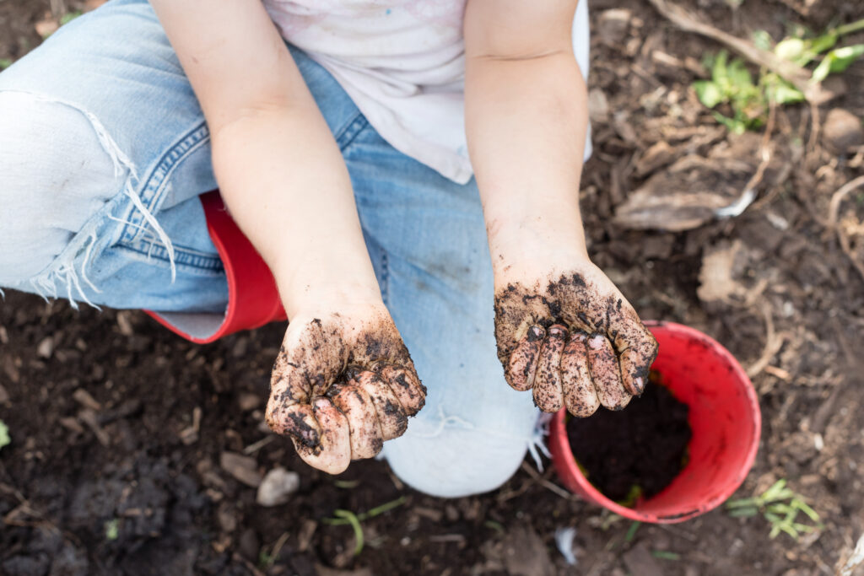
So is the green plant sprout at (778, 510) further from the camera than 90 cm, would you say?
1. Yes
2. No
2.
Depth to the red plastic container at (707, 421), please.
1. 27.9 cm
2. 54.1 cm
2.
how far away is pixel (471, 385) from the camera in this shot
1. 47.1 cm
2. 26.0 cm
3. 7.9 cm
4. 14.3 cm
1.
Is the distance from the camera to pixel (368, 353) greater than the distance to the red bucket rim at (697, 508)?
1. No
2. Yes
1.
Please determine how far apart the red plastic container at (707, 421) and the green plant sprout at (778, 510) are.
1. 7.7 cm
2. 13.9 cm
1.
